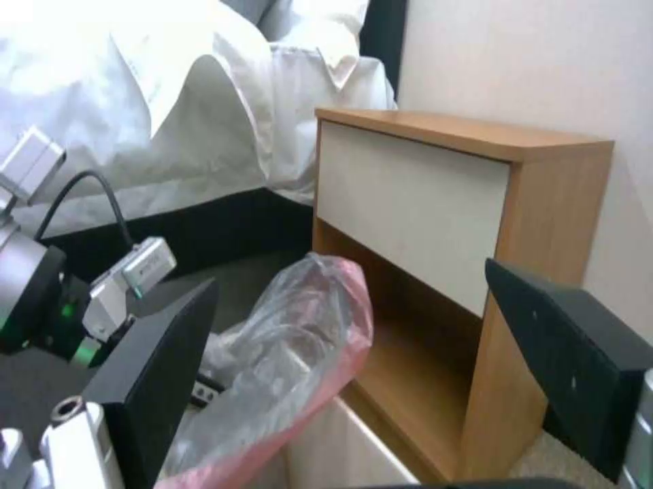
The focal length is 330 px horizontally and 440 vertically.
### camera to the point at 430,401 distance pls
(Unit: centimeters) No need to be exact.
63

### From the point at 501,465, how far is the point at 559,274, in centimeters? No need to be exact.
27

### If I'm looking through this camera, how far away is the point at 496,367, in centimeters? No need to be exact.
46

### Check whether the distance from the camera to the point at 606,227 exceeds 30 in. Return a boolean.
false

